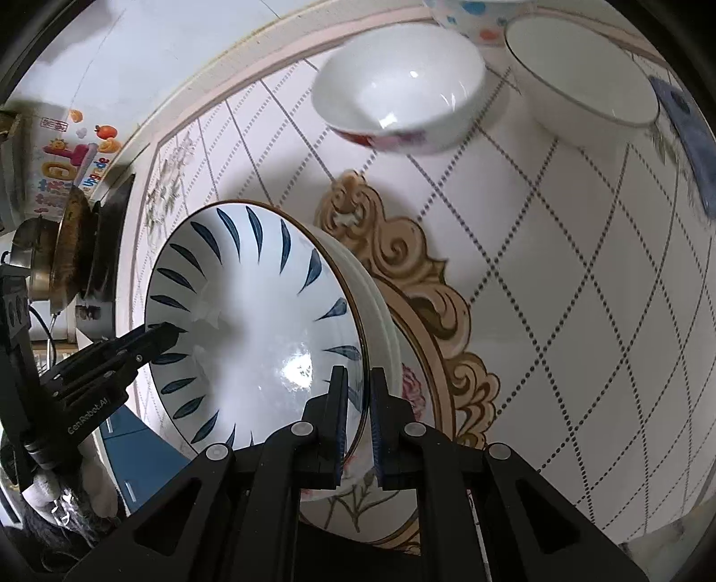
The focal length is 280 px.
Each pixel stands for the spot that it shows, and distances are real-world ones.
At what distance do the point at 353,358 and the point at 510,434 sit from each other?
0.118 meters

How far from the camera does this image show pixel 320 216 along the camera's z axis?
8.02 inches

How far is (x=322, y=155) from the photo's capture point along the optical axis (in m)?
0.205

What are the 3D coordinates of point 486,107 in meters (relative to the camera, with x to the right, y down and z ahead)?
(0.097, -0.148, 0.152)

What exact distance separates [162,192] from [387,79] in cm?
36.0

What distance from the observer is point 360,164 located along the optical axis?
191 millimetres

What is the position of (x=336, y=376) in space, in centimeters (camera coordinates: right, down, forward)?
(-0.8, 3.0, 11.0)

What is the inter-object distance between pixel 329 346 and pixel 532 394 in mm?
129

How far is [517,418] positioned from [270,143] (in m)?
0.311

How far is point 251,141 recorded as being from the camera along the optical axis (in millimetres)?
242

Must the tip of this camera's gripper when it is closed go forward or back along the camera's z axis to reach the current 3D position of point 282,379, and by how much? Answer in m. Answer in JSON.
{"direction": "forward", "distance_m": 0.031}

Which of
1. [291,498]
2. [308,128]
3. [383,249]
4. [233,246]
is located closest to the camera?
[291,498]

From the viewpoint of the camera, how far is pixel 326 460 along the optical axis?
0.069 metres

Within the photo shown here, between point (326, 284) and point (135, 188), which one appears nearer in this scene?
point (326, 284)

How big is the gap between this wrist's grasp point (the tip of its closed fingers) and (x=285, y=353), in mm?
53

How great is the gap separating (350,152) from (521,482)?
0.738 feet

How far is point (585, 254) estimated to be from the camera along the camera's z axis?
12.9cm

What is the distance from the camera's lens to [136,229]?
0.365 meters

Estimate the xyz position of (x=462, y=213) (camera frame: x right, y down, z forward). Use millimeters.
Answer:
(68, -58, 162)

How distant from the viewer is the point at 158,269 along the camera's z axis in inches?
6.19

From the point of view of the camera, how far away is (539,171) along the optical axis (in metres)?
0.140

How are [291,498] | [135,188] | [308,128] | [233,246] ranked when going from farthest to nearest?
1. [135,188]
2. [308,128]
3. [233,246]
4. [291,498]

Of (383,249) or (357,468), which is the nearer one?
(357,468)

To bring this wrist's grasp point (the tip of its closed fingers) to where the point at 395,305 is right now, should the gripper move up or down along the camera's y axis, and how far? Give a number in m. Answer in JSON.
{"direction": "up", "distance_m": 0.036}

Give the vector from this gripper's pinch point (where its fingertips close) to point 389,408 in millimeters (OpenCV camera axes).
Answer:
(10, 0, -39)
